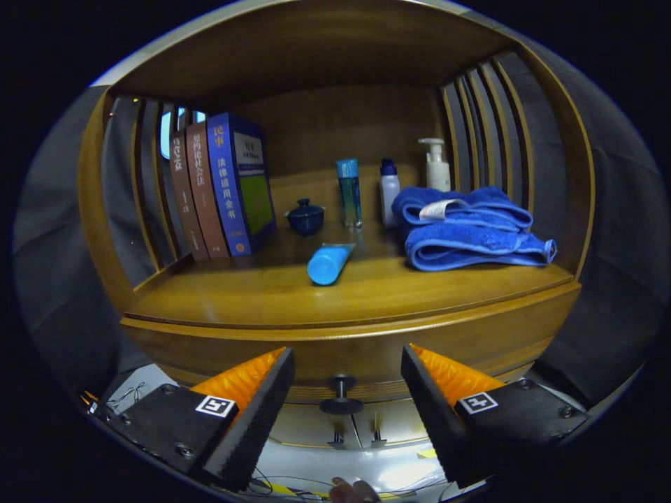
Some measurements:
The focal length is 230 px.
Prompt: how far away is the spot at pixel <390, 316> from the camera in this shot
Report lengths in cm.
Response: ~15.7cm

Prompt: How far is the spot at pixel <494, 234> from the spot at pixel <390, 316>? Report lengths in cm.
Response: ~13.8cm

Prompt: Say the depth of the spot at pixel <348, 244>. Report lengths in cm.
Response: ~30.4cm

